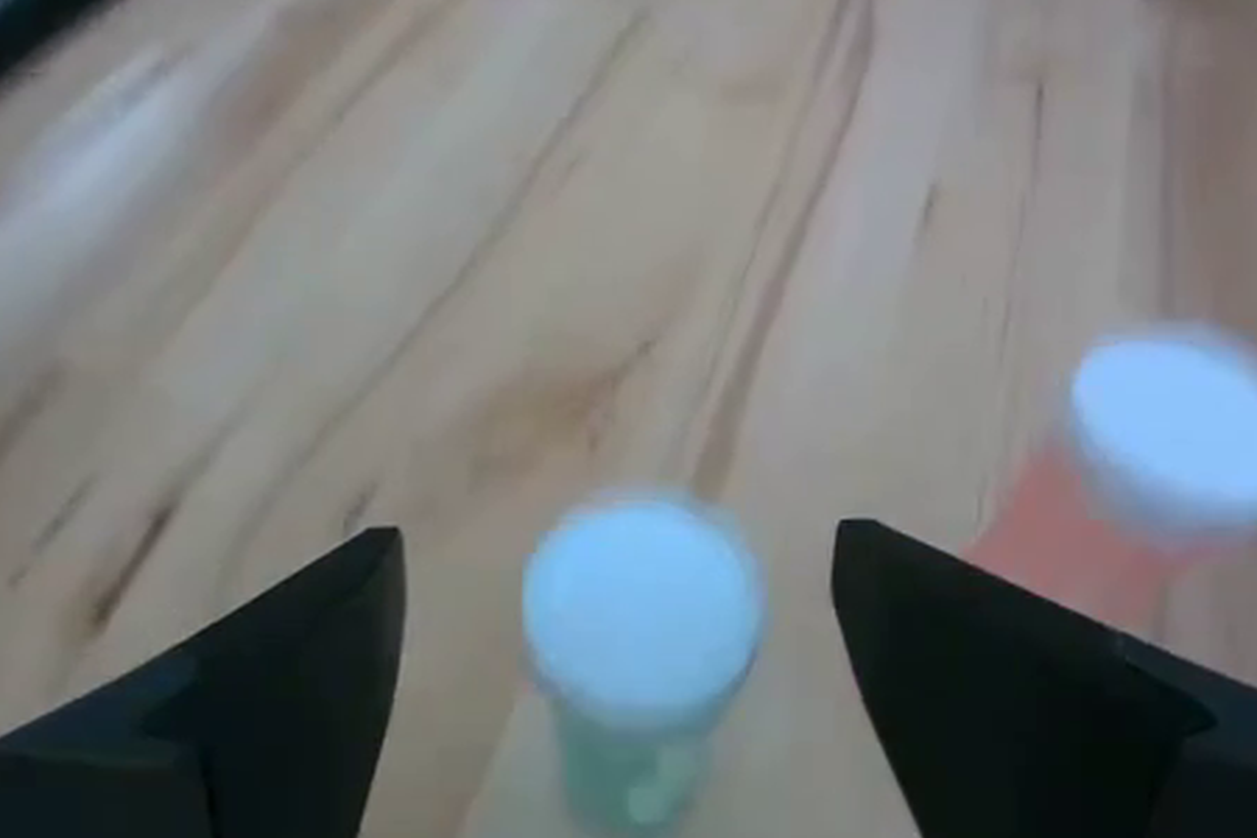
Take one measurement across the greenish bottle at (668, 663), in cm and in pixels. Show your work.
Actual size ≈ 2.3 cm
Endpoints: (539, 682), (755, 651)
Size in the image = √((755 − 539)² + (682 − 651)²) = 218 px
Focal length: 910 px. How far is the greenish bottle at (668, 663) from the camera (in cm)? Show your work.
Distance = focal length × actual size ÷ size in the image = 910 × 2.3 ÷ 218 = 9.6 cm
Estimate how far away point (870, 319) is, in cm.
19.9
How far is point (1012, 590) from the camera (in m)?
0.083
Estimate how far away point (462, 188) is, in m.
0.236
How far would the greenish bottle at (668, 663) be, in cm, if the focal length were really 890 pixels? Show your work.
Distance = focal length × actual size ÷ size in the image = 890 × 2.3 ÷ 218 = 9.4 cm
